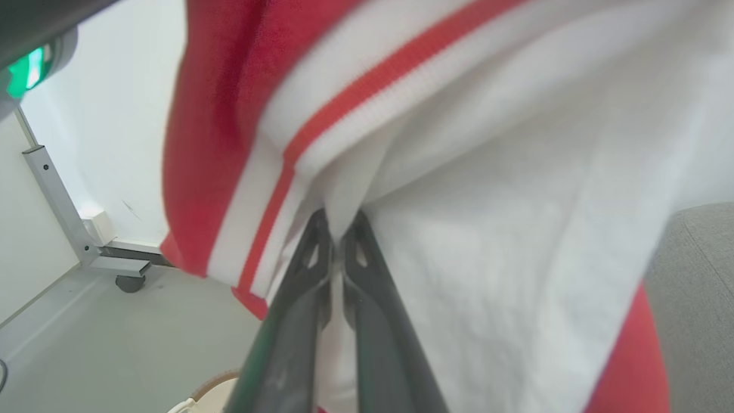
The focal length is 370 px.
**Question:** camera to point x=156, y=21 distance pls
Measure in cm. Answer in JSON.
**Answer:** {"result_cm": 61.2}

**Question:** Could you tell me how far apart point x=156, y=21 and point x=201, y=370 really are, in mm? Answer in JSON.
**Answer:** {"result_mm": 620}

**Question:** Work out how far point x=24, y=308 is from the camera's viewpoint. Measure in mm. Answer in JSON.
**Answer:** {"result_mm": 727}

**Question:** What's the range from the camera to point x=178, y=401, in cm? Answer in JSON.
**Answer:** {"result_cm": 60.7}

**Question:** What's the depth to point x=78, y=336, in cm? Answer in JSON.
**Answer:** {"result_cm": 75.0}

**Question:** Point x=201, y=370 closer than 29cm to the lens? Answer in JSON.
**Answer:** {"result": false}

